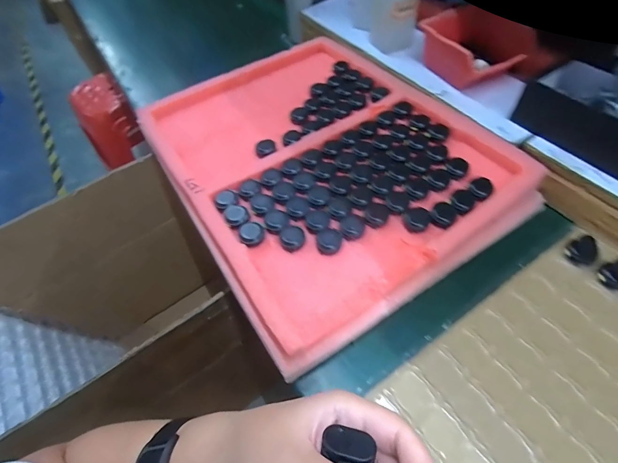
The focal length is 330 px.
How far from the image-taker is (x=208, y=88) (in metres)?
0.56

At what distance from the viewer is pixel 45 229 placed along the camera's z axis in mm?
708

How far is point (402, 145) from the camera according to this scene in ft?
1.46

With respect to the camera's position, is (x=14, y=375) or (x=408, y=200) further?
(x=14, y=375)

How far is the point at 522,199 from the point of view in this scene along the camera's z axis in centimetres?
38.9

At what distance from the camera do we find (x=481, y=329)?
343 mm

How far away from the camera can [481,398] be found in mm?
303

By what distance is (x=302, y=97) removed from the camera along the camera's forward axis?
1.723 ft

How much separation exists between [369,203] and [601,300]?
10.24 inches

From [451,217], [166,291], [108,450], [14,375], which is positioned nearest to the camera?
[108,450]

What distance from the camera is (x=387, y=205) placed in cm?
39.0

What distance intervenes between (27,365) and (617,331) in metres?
0.99

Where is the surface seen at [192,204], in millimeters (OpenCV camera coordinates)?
(-142, -33, 402)

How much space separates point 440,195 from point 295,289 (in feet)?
0.67

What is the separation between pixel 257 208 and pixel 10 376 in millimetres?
674

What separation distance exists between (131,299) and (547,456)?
3.303ft

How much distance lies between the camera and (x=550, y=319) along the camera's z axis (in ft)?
1.12

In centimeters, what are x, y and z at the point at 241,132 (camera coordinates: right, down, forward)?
(-10.0, -14.7, 49.4)

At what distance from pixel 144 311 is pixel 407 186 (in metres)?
0.93

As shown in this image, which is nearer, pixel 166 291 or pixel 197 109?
pixel 197 109

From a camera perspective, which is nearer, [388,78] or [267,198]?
[267,198]

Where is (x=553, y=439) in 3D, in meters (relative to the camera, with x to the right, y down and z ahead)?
(0.207, 0.176, 0.281)

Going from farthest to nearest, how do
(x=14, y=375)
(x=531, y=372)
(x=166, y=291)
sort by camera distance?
(x=166, y=291) → (x=14, y=375) → (x=531, y=372)
